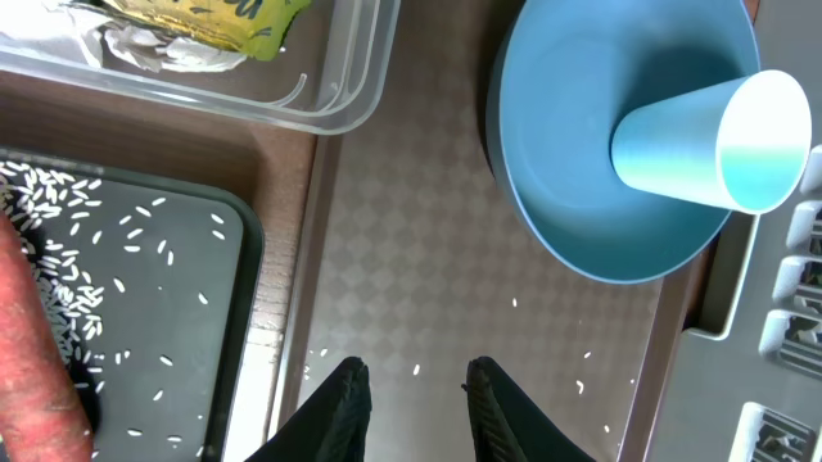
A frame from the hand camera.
Input: Suppose two grippers wait at opposite side edges of the image. Which one, right or left, has the shorter reach to the blue plate at pixel (597, 58)?
Output: right
Input: With the camera's leftward direction counted as positive, is the sideways correction the gripper needs to line up with the carrot at pixel (44, 422) positive or negative?
Output: positive
